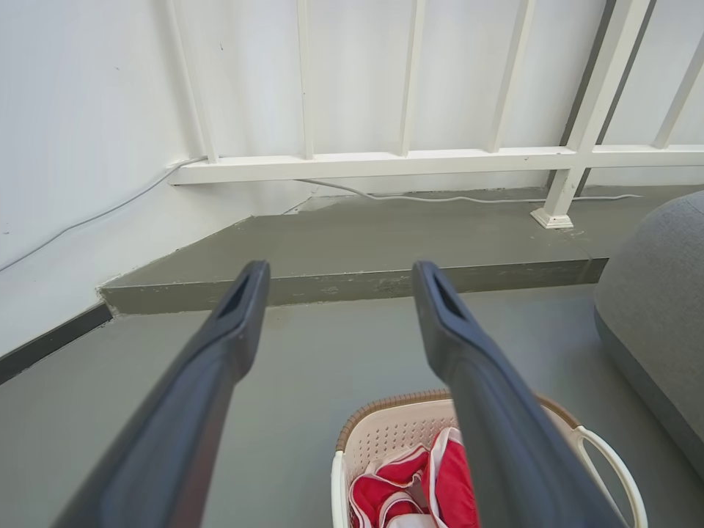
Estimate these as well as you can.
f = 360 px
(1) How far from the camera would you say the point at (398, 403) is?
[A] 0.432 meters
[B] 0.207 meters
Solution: A
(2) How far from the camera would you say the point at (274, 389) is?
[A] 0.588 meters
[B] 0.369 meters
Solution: A
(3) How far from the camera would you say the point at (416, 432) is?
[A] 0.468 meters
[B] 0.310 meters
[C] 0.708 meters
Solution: A
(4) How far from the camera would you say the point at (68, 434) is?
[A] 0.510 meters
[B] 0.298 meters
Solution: A
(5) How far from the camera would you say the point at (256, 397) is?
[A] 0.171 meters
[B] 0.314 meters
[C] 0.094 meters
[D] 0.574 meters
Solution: D
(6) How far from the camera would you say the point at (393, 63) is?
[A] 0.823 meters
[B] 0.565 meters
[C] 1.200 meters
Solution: A
